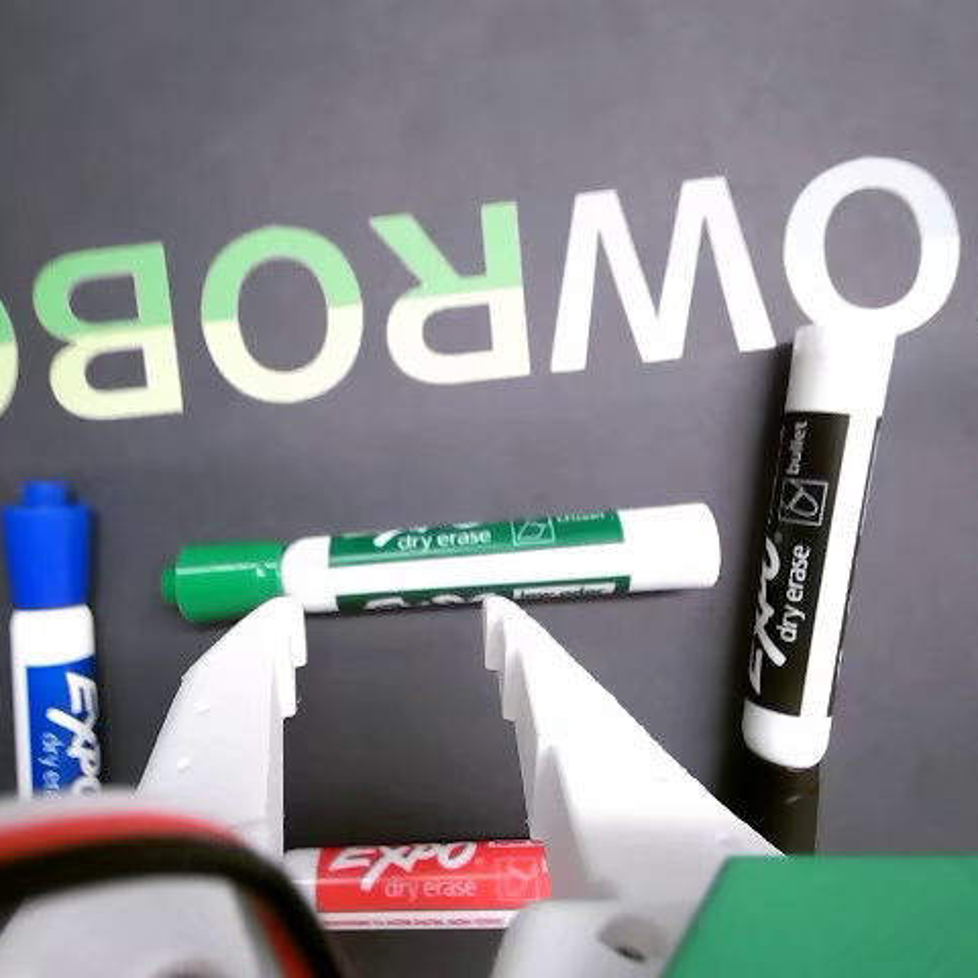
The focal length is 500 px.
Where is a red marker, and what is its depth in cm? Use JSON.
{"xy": [430, 885], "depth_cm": 13.8}
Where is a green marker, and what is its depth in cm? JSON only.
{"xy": [657, 549], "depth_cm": 13.9}
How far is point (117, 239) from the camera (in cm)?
16.0
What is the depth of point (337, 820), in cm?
16.2
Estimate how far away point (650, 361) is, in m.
0.152
